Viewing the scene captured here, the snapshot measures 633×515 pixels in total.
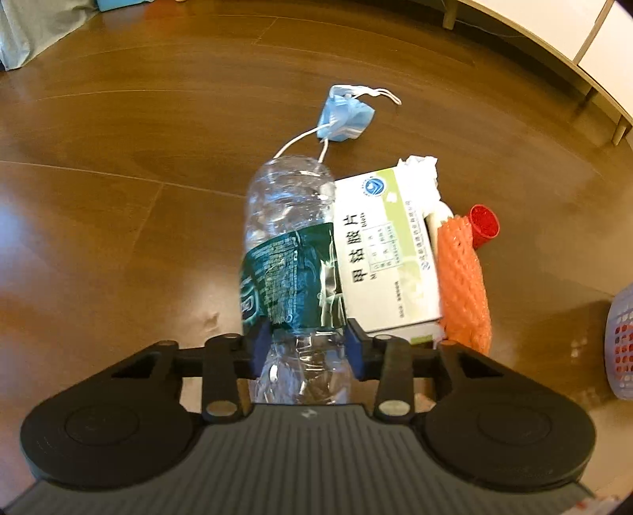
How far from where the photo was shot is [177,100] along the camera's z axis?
0.297 meters

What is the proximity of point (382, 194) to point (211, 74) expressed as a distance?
0.942 ft

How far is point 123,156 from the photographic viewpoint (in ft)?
0.840

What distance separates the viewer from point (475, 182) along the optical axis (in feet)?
0.935

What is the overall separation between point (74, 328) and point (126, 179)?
14.9 cm

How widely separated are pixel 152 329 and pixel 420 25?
29.09 inches

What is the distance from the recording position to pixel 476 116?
0.344 metres

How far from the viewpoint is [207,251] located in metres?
0.223

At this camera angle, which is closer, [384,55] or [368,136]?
[368,136]

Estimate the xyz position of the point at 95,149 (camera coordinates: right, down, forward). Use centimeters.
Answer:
(-24.6, -11.7, 25.9)

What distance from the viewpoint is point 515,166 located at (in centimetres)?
31.1

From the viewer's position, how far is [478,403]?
56 millimetres

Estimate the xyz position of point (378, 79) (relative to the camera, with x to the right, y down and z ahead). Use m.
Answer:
(0.095, -0.234, 0.346)

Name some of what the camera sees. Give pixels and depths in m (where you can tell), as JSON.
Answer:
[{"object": "crumpled blue mask", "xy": [346, 115], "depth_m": 0.222}, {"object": "orange foam net", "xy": [465, 289]}, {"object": "glossy wood floor", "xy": [119, 178], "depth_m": 0.244}, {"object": "white cardboard box", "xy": [390, 254], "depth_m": 0.194}, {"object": "crumpled clear plastic bottle", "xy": [291, 254]}, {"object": "red cap", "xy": [484, 226], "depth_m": 0.245}]

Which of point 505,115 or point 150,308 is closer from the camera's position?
point 150,308

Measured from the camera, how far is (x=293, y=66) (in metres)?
0.341

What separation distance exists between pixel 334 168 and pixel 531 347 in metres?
0.262
